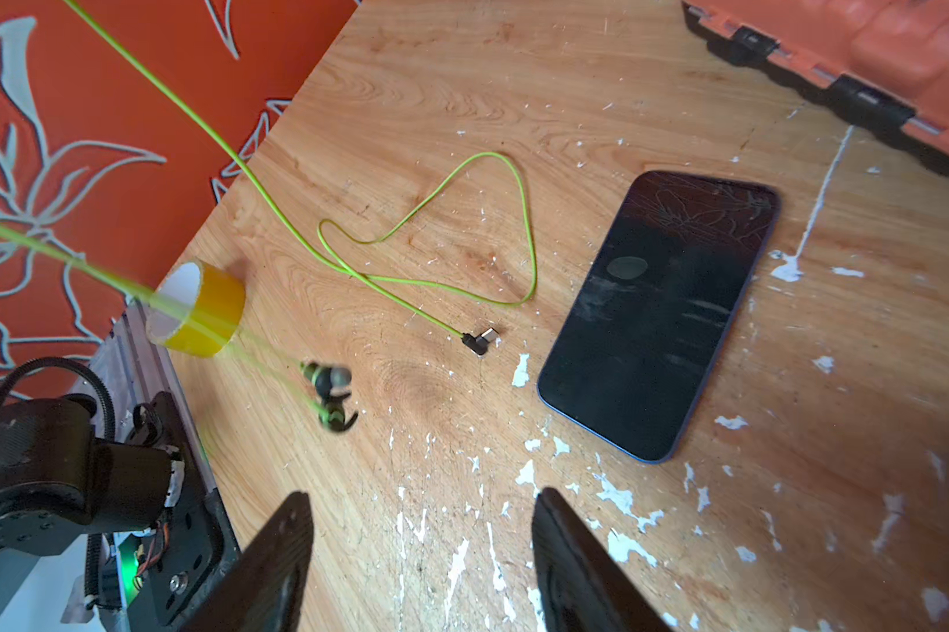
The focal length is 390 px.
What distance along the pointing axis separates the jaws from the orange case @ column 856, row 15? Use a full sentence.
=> The along-axis distance from the fingertips to the orange case @ column 856, row 15 works out to 13.8 centimeters.
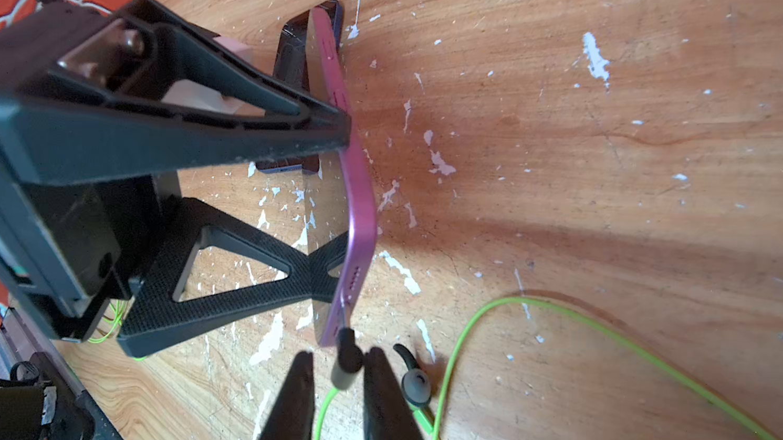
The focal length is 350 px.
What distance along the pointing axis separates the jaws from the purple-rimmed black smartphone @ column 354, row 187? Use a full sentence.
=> The along-axis distance from the fingertips to the purple-rimmed black smartphone @ column 354, row 187 works out to 3.1 centimeters.
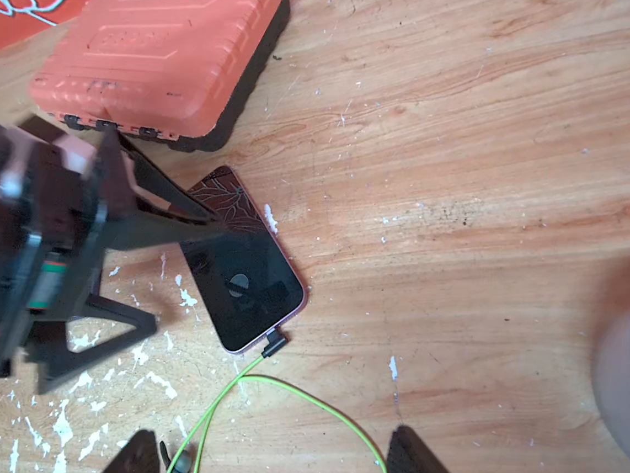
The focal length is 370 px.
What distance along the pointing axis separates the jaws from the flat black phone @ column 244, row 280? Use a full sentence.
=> The along-axis distance from the fingertips to the flat black phone @ column 244, row 280 works out to 17.6 centimeters.
